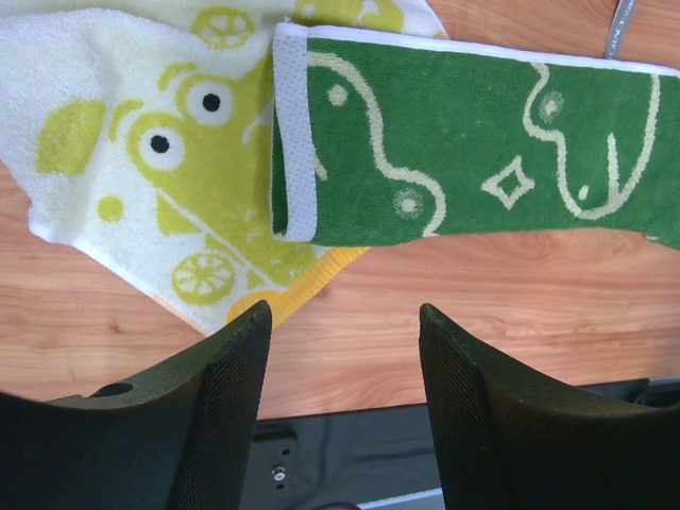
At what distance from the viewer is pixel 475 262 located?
0.328 metres

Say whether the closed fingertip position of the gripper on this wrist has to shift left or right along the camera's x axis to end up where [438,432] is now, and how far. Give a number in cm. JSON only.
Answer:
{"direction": "right", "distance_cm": 2.7}

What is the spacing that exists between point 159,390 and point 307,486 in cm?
34.4

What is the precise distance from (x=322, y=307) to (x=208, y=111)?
15.0 cm

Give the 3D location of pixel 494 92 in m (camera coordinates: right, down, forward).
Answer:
(0.092, -0.104, 0.258)

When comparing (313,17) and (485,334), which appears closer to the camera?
(313,17)

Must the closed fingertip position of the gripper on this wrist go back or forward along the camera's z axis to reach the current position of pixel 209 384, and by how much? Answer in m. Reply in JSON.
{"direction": "back", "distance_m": 0.067}

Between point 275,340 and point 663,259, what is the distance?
1.269ft

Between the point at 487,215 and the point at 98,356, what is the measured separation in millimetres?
273

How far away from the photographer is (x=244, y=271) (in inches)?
10.23

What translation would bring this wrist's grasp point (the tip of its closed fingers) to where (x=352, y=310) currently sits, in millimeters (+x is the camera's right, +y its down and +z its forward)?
(5, 19, 159)

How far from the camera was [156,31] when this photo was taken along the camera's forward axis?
0.189 meters

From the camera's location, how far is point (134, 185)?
22.3 cm

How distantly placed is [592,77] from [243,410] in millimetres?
307

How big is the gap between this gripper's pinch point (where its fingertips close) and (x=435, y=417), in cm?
4.8

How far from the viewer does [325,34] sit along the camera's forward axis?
0.207 m

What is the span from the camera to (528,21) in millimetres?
259

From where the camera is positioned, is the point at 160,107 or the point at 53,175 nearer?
the point at 53,175

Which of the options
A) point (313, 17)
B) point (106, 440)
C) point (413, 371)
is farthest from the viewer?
point (413, 371)

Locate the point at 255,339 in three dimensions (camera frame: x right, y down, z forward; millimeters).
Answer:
(-27, 24, 121)

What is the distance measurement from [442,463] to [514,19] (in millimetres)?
262

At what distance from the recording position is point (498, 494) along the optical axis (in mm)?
72

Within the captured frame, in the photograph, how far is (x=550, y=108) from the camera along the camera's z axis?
0.281m

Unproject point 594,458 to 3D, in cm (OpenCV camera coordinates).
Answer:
(2.9, 2.4, 4.9)

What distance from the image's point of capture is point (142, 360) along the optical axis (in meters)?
0.269

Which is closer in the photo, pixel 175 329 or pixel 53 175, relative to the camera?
pixel 53 175

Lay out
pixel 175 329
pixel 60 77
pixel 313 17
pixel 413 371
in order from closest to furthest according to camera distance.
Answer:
pixel 60 77 < pixel 313 17 < pixel 175 329 < pixel 413 371
